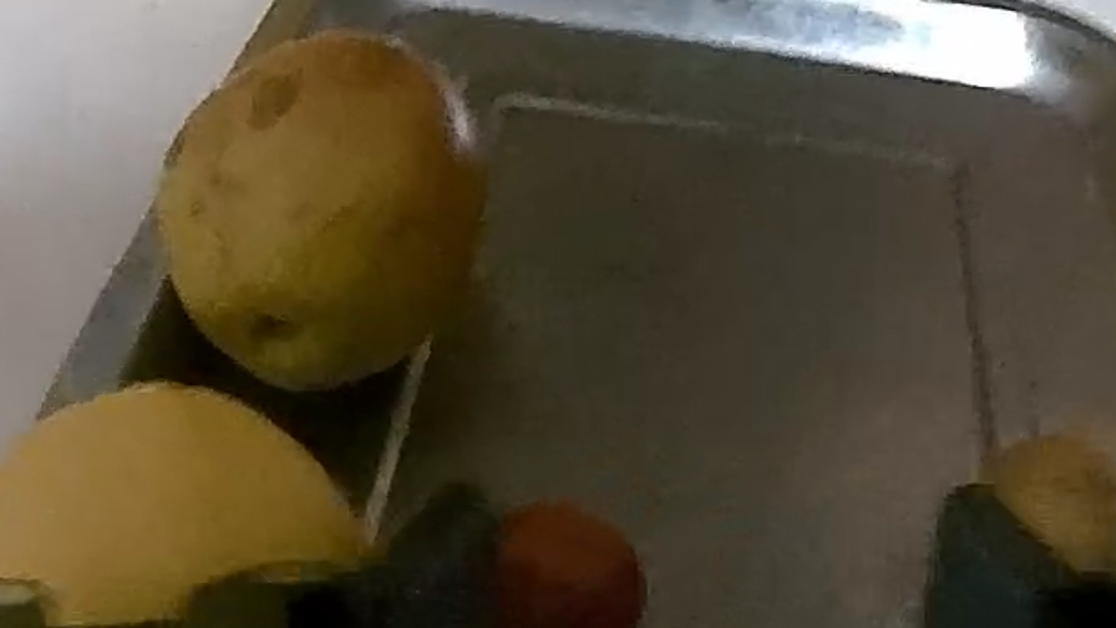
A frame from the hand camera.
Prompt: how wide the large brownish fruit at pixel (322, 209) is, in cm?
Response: 5.3 cm

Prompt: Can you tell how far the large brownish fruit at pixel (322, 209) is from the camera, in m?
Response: 0.187 m

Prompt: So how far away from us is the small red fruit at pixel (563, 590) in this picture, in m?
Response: 0.175 m

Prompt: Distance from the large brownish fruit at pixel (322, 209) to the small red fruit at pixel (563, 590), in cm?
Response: 6.4 cm

